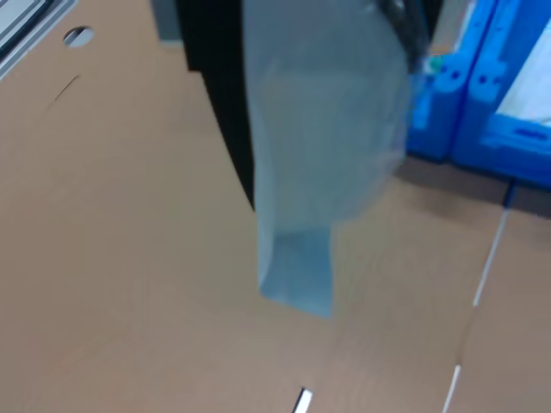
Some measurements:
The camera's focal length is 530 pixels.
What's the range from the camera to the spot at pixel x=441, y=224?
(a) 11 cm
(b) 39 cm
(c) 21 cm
(b) 39 cm
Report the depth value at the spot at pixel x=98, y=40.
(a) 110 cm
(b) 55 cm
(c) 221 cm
(b) 55 cm
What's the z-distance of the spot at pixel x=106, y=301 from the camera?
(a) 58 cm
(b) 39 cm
(b) 39 cm
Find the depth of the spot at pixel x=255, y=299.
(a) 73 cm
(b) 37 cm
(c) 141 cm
(b) 37 cm
